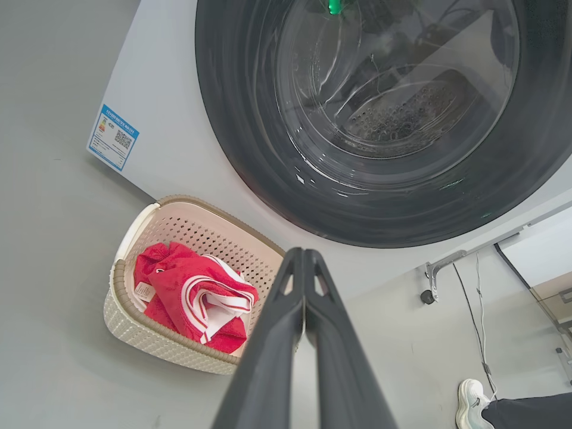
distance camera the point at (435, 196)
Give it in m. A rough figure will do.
around 0.40 m
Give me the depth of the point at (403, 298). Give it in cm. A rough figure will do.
around 104 cm
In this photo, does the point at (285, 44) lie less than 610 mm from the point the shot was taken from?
yes
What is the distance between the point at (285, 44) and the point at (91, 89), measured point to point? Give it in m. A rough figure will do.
around 0.50 m
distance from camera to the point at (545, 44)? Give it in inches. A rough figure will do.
around 10 in
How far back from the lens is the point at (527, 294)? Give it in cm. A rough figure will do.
around 297 cm
